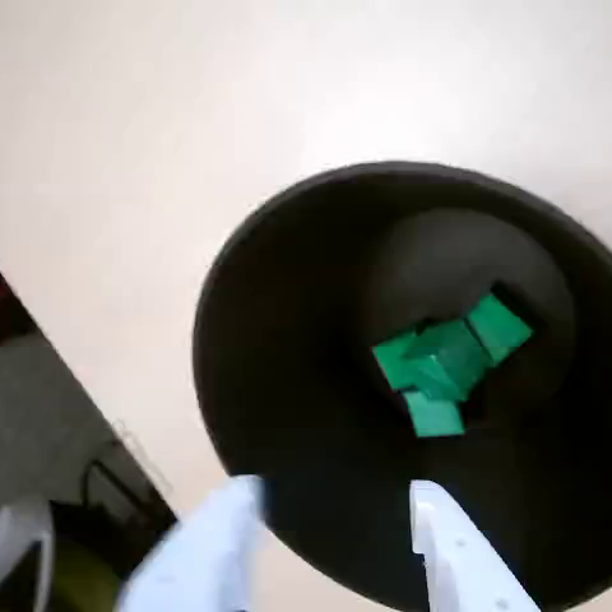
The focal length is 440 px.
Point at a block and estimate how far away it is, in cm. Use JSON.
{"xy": [436, 417], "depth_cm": 21.4}
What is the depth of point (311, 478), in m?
0.196
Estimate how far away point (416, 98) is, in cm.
20.8
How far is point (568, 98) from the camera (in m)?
0.184
